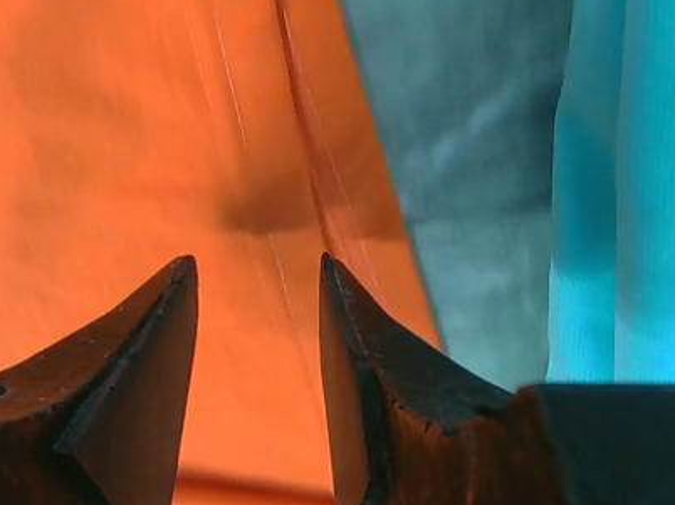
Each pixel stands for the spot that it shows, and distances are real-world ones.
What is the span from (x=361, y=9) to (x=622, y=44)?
0.161 ft

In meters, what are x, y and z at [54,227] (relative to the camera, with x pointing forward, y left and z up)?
(0.162, 0.072, 0.006)

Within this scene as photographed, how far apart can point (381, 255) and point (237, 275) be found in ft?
0.122

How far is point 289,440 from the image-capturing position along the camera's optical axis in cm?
20.7

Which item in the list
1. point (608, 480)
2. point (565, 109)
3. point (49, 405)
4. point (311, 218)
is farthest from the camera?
point (311, 218)

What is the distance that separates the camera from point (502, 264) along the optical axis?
6.68 inches

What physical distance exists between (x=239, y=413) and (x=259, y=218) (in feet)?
0.227

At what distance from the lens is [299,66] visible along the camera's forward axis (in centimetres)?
13.9

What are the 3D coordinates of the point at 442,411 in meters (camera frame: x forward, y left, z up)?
(0.070, -0.011, -0.016)

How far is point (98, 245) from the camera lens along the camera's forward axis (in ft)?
0.541

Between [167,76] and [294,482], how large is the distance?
0.452 ft

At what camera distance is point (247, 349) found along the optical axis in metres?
0.184

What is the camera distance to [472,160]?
153mm

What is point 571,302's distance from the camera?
155 millimetres

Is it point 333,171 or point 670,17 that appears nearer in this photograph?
point 670,17

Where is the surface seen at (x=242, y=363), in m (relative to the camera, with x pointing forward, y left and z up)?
(0.187, 0.027, -0.031)

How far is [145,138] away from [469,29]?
0.075 m

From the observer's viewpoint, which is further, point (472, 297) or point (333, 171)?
point (472, 297)

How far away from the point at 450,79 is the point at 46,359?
9.8cm

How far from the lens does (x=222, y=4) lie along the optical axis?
0.428 feet

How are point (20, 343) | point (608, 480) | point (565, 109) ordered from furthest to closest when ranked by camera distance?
point (20, 343)
point (565, 109)
point (608, 480)

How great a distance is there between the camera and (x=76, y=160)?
151 mm

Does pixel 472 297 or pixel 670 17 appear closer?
pixel 670 17
